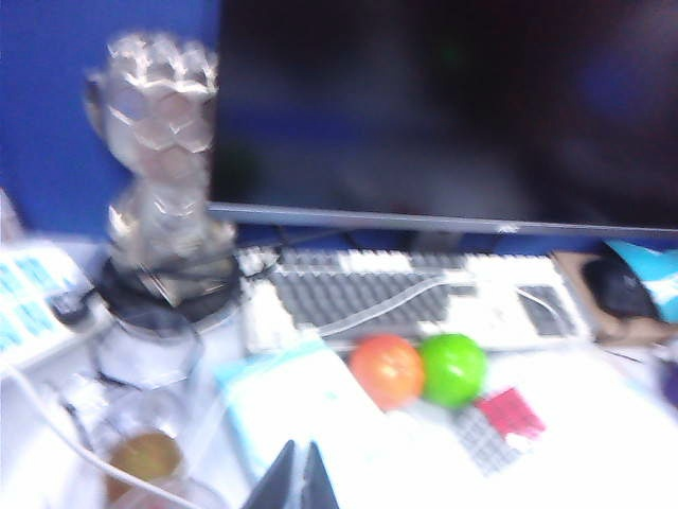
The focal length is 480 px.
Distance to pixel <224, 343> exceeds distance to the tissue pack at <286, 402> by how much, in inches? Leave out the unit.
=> 2.9
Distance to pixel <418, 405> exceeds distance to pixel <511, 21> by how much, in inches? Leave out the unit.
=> 6.9
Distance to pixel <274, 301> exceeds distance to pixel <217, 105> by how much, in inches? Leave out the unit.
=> 7.3
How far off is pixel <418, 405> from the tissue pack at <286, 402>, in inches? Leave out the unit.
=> 6.4
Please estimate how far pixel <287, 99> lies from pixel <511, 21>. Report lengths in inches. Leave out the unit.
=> 6.8
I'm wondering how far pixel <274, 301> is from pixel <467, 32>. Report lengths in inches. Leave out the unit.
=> 12.9
